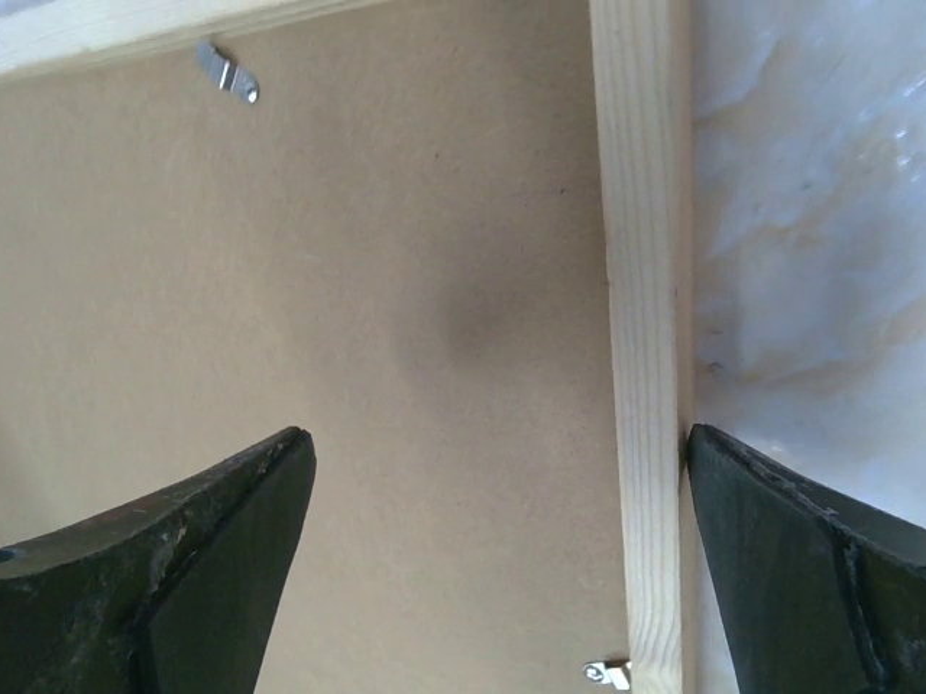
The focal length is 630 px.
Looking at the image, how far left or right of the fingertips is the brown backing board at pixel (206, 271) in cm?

10.1 centimetres left

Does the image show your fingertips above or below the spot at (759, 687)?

above

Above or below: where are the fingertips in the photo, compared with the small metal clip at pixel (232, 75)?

below

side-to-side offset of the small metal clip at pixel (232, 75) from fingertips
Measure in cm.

7.8 centimetres left

